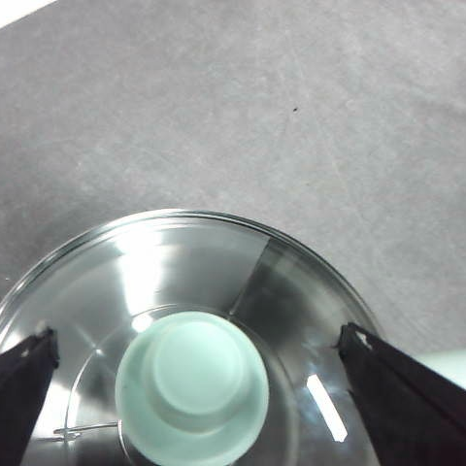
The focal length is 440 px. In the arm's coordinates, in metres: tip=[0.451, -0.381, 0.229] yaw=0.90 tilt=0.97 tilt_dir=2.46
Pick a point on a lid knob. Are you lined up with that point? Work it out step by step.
Lid knob: at (192, 389)
Going straight down, the gripper lands at: (202, 346)
Error right in the image ~ -0.003 m
Error up in the image ~ -0.011 m
Image right, in the arm's axes = (cos(yaw), sin(yaw)) = (cos(0.90), sin(0.90)) = (0.622, 0.783)
Image up, in the arm's axes = (-sin(yaw), cos(yaw)) = (-0.783, 0.622)
Move = error right * image right + error up * image up = -0.003 * (0.622, 0.783) + (-0.011) * (-0.783, 0.622) = (0.007, -0.009) m
Target = tip + move = (0.451, -0.381) + (0.007, -0.009) = (0.458, -0.390) m
Length of the move = sqrt(0.007**2 + (-0.009)**2) = 0.011 m
Lined up (within 0.02 m)? 0.011 < 0.02, so yes
